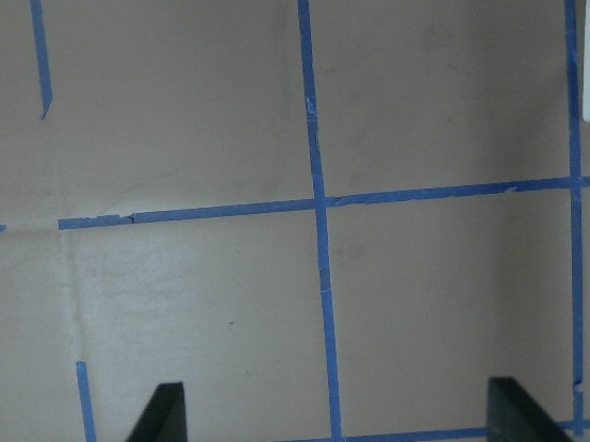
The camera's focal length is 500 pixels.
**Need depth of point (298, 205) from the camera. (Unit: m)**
0.464 m

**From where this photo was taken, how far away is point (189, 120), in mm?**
456 mm

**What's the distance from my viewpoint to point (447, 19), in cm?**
43.9 cm

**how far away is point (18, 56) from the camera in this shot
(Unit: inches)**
17.8 in

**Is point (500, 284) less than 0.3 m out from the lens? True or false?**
false

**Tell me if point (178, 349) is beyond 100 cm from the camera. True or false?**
false

